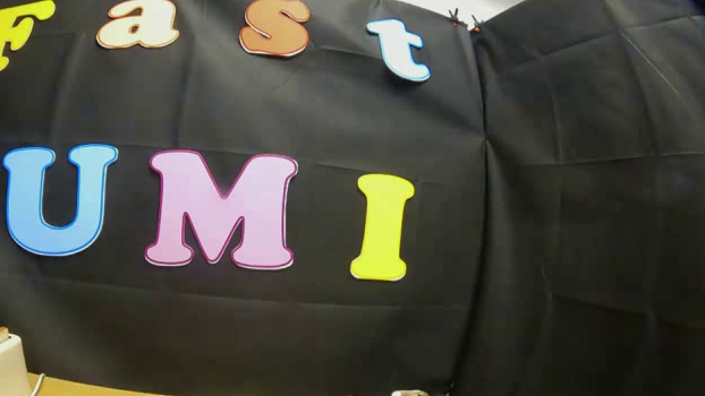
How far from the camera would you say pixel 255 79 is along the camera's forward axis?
3.021ft

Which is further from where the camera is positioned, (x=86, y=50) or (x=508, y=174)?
(x=508, y=174)

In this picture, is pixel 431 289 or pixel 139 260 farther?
pixel 431 289

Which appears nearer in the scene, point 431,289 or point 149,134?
point 149,134

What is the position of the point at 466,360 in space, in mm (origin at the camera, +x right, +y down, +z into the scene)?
(375, 530, 991)

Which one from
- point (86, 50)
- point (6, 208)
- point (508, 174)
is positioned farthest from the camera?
point (508, 174)

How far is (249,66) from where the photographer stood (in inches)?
36.39

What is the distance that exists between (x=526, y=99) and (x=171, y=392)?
1377 mm

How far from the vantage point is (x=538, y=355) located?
0.804 m

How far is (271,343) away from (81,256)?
1.701 ft

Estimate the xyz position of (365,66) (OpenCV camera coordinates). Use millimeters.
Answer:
(60, -452, 1056)

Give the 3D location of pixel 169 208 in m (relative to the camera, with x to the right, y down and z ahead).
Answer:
(-0.411, 0.020, 0.771)

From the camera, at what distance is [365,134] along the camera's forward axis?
997mm

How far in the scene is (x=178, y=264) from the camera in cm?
75.6

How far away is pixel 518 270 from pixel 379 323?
0.429 m

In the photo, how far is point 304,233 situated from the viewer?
87.6 centimetres

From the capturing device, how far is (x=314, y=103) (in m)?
0.965

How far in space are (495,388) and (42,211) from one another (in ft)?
4.320

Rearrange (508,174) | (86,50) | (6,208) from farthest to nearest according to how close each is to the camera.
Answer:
1. (508,174)
2. (86,50)
3. (6,208)

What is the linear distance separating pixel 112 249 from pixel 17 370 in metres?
0.391

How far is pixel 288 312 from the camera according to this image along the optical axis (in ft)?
2.706

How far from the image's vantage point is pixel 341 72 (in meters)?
1.020

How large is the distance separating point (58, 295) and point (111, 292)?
5.68 inches
